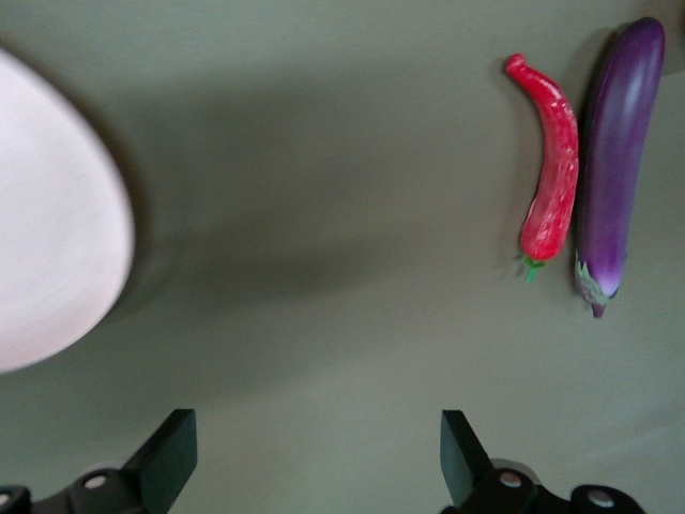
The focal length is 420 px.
remaining stroke from the fingertips to the eggplant near (626, 82) = 13 centimeters.
remaining stroke from the fingertips to the plate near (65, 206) = 8 centimeters.
remaining stroke from the fingertips to the red chili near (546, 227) = 17 centimeters.
the plate lateral offset from the gripper axis = Left by 15 centimeters.
left-right and up-down from the tool axis to the eggplant near (626, 82) = Right by 20 centimeters, then up by 17 centimeters.
TCP line-up move for the red chili = Right by 17 centimeters, then up by 7 centimeters.
